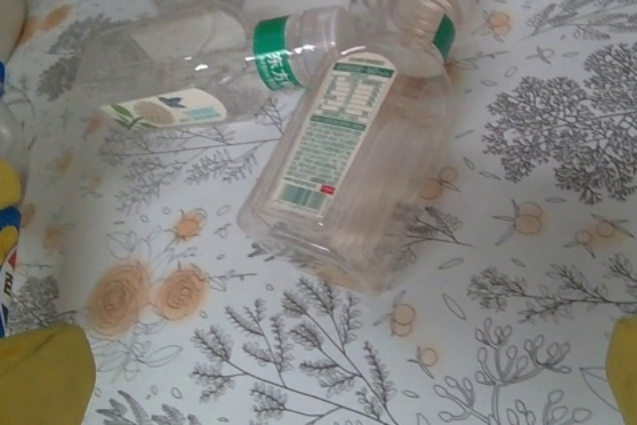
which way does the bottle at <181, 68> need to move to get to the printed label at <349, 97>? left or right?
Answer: Right
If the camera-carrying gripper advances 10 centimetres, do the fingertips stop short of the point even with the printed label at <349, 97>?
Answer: Yes
